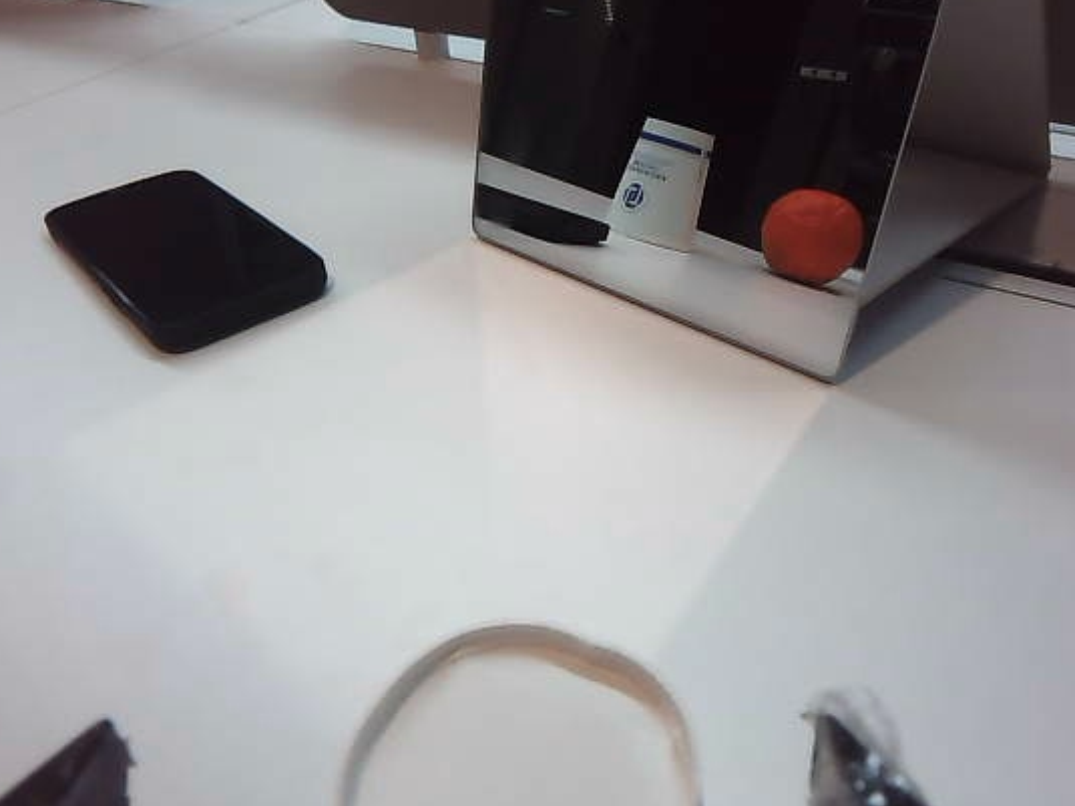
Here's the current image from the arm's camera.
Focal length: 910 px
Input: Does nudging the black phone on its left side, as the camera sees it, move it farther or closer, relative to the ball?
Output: Closer.
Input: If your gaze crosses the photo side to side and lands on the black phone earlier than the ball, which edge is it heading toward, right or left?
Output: Right.
